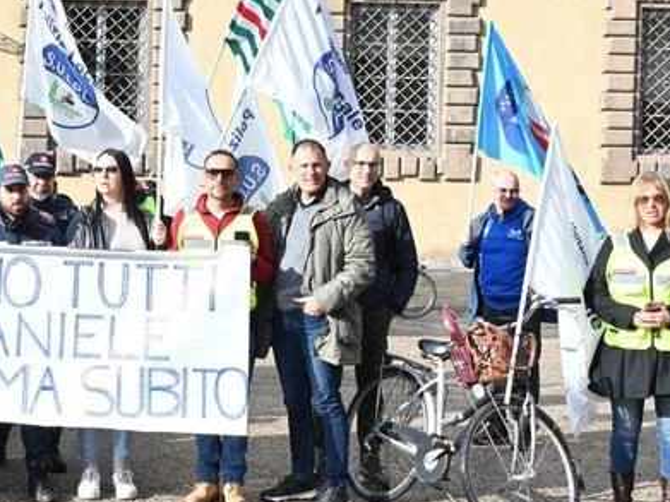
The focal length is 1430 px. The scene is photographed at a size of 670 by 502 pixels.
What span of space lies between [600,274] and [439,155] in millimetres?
12490

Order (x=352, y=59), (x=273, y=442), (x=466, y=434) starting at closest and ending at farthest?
(x=466, y=434), (x=273, y=442), (x=352, y=59)

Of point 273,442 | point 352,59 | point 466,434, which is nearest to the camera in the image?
point 466,434

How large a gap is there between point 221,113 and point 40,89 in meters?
9.71

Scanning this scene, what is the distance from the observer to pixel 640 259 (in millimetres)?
6476

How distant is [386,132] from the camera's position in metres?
19.2

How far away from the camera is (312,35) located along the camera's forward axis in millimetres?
8763

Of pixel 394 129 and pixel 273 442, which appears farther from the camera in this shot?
pixel 394 129

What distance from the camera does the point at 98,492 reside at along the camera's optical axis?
6828mm

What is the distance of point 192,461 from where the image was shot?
7.76 metres

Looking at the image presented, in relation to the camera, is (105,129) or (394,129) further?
(394,129)

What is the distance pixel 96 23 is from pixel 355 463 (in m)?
12.2

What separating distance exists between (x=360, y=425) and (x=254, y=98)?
2308 mm

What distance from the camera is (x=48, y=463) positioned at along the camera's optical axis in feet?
23.4

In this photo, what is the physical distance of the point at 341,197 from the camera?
678cm

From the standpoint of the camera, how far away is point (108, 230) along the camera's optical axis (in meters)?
6.83

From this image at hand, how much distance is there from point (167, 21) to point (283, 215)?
2607 millimetres

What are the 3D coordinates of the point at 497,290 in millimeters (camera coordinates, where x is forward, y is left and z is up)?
(8284, -934, -226)

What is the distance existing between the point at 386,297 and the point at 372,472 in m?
0.88

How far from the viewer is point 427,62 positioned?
62.7 feet

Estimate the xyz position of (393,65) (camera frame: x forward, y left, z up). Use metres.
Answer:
(19.12, -0.77, 2.46)

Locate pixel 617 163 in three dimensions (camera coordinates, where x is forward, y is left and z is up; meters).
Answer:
(19.10, -3.73, 1.15)

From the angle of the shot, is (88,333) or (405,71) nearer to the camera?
(88,333)
